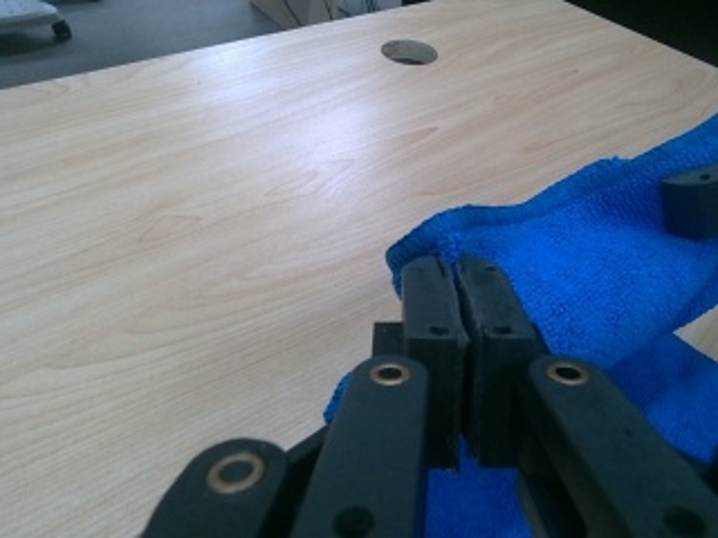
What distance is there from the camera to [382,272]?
24.5 cm

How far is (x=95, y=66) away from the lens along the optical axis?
1.524 m

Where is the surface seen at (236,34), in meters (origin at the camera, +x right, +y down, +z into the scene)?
(-0.423, -0.820, 1.733)

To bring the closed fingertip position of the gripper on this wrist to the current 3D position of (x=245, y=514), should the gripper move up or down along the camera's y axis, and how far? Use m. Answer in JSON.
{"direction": "down", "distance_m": 0.018}

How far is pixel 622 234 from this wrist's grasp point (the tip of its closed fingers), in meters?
0.068

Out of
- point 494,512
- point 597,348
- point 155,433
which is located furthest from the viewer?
point 155,433

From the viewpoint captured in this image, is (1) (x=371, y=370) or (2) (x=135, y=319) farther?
(2) (x=135, y=319)

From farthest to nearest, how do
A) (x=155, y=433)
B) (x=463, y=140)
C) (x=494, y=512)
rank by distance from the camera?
(x=463, y=140), (x=155, y=433), (x=494, y=512)

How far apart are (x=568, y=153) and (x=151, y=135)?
0.274 meters

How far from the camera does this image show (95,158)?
0.297 meters

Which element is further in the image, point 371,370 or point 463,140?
point 463,140

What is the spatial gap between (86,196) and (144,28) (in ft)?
5.715

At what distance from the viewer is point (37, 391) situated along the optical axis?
19.7 centimetres

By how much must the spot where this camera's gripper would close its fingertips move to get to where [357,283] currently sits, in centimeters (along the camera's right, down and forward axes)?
(-1.9, 0.0, 12.7)

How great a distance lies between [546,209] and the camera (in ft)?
0.453

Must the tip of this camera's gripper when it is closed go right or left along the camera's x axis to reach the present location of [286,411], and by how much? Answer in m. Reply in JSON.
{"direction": "left", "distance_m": 0.047}

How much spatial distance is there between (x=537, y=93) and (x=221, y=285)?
29.5 cm

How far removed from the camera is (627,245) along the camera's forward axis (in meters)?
0.135

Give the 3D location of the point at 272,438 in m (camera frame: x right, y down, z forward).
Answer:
(-0.032, 0.064, 0.186)

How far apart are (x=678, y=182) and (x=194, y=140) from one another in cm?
27.1

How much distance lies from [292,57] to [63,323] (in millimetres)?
275

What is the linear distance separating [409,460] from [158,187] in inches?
10.41

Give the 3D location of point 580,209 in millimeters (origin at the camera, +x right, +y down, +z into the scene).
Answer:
(67, -18, 143)

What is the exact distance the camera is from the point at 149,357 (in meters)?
0.208

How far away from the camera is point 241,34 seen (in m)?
1.736

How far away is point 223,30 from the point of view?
175.3 centimetres

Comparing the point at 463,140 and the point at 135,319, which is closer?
the point at 135,319
